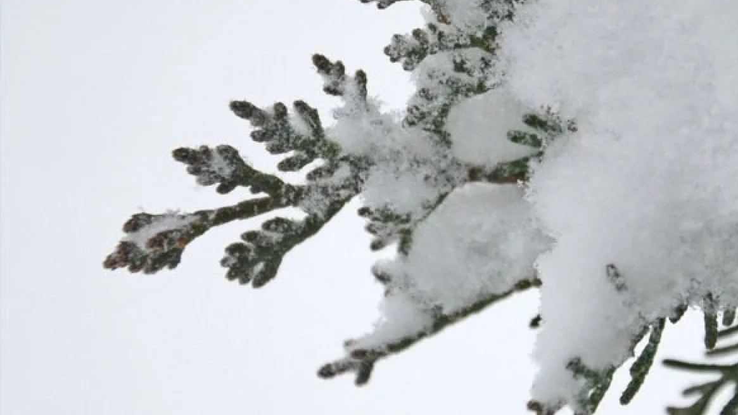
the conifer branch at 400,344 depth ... 18 centimetres
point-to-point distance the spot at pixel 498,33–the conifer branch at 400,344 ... 4 centimetres
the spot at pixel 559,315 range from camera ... 17 centimetres
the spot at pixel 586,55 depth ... 18 centimetres
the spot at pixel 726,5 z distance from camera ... 17 centimetres
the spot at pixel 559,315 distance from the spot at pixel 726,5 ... 4 centimetres
